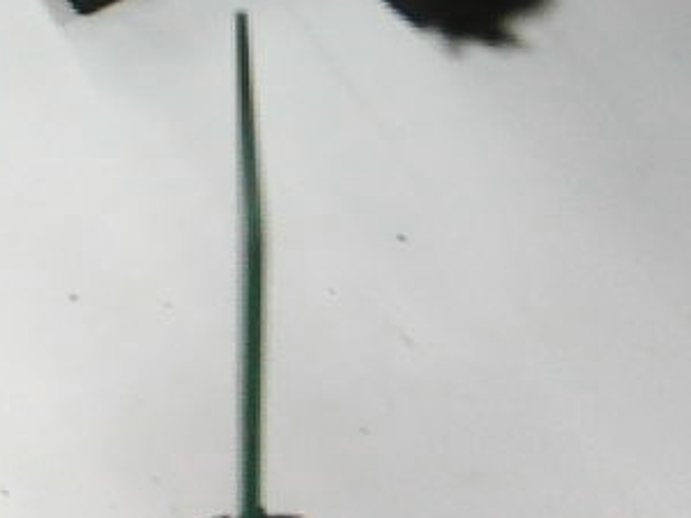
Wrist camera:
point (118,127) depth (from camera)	319 millimeters
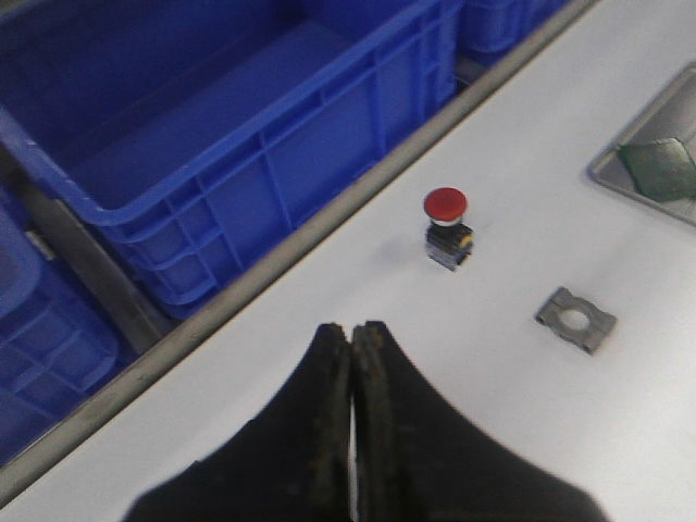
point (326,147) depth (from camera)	501 millimeters
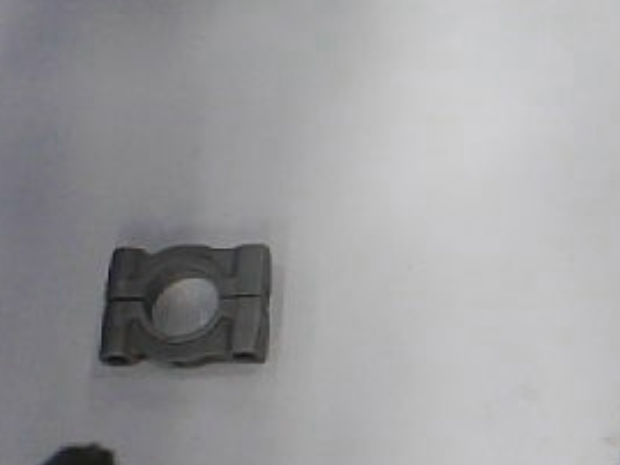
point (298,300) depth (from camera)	367 millimeters
